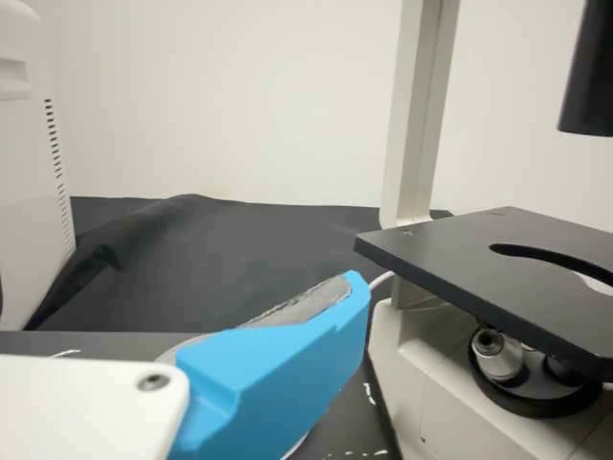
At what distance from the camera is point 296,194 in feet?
3.753

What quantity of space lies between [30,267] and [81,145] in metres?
0.735

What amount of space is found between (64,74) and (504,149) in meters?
1.121

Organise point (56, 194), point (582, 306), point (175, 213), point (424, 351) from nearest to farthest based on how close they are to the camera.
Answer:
point (582, 306) → point (424, 351) → point (56, 194) → point (175, 213)

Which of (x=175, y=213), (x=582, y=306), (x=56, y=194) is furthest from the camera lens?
(x=175, y=213)

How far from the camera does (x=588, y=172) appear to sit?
1045 mm

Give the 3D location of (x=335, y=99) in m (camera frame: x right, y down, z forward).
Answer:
(0.072, -0.329, 1.058)

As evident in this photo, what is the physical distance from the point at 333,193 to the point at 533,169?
1.647 feet

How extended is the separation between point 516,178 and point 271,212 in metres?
0.626

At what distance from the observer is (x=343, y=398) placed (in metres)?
0.231

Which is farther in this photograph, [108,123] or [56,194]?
[108,123]

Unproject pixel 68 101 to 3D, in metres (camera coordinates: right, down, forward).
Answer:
(-0.617, -0.331, 1.090)

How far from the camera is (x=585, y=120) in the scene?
22.6 cm

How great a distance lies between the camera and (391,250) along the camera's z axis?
276mm

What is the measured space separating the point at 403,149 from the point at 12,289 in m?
0.432

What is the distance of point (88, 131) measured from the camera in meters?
1.112

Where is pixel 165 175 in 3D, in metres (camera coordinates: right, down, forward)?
(-0.388, -0.146, 1.144)

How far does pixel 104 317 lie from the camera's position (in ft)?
1.742

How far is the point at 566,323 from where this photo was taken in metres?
0.193

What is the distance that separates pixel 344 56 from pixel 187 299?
2.380 feet

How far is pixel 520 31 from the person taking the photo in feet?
3.158

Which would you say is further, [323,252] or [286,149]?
[286,149]

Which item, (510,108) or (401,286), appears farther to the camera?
(510,108)
